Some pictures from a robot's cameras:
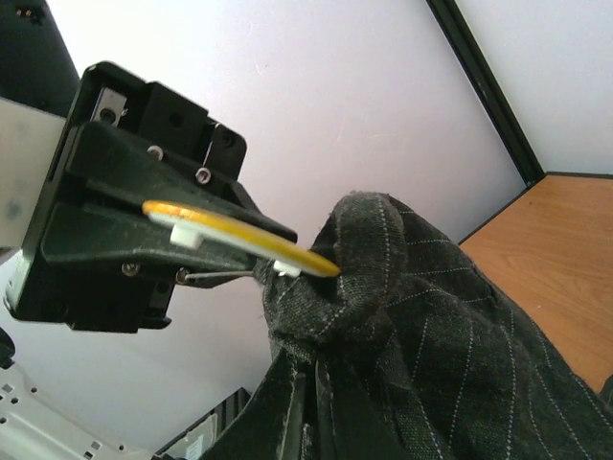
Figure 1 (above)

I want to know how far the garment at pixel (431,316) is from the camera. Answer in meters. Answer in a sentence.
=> The distance between the lens and the garment at pixel (431,316) is 0.109 metres.
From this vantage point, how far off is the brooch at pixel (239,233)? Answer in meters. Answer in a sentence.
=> The brooch at pixel (239,233) has a depth from the camera of 0.068 metres.
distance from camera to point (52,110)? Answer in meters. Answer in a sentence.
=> From where the picture was taken, point (52,110) is about 0.181 metres away.
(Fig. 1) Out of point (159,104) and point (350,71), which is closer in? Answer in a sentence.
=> Out of point (159,104) and point (350,71), closest to the camera is point (159,104).
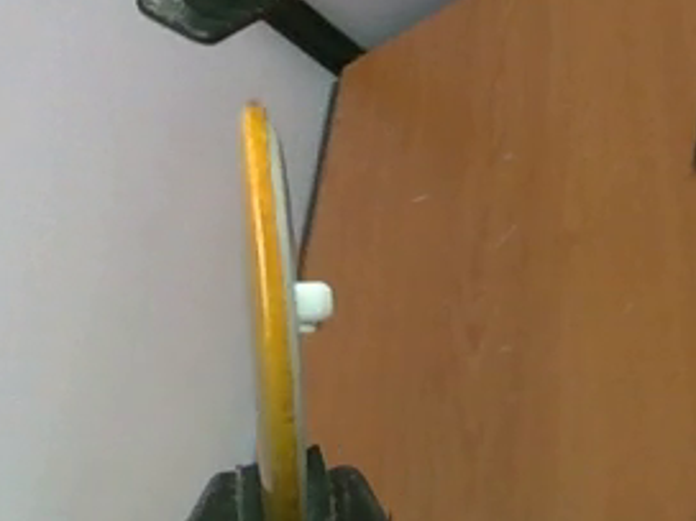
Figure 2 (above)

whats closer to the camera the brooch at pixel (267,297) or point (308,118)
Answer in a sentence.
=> Looking at the brooch at pixel (267,297) and point (308,118), the camera sits closer to the brooch at pixel (267,297).
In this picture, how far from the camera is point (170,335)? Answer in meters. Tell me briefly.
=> From the lens, point (170,335) is about 0.763 metres away.
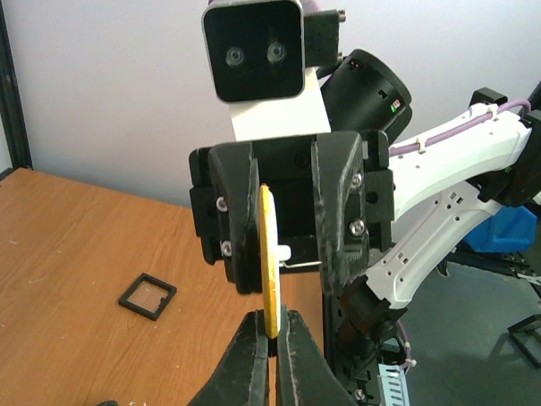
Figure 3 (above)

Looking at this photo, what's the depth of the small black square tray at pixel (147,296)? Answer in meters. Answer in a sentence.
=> As far as I can tell, the small black square tray at pixel (147,296) is 0.585 metres from the camera.
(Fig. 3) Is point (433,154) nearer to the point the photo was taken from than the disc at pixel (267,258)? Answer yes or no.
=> No.
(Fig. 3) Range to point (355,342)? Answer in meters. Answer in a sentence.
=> As far as I can tell, point (355,342) is 0.547 metres from the camera.
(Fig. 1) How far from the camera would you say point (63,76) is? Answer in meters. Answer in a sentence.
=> From where the picture was taken, point (63,76) is about 0.184 metres away.
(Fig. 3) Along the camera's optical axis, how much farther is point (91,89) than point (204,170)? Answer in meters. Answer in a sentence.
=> The difference in camera distance, point (91,89) minus point (204,170), is 0.524 metres.
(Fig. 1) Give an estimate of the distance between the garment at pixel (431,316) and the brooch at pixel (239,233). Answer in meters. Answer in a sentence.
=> A string stretched from the garment at pixel (431,316) to the brooch at pixel (239,233) would measure 0.068 metres.
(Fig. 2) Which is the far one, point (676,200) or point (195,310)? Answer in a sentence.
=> Between point (195,310) and point (676,200), the one that lies farther from the camera is point (195,310).
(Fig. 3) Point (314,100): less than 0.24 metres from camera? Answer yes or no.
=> Yes.
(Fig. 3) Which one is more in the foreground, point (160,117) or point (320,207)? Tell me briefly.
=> Depth-wise, of point (160,117) and point (320,207), the nearer is point (320,207).
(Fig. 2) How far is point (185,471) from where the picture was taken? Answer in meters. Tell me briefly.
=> The z-distance from the camera to point (185,471) is 0.739 metres.
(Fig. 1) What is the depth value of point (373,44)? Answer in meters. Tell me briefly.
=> The camera sees point (373,44) at a depth of 0.671 metres.
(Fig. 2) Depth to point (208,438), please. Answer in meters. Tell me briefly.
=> From the lens, point (208,438) is about 0.762 metres away.
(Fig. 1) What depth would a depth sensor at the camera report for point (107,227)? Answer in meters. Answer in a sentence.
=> As far as I can tell, point (107,227) is 0.112 metres from the camera.
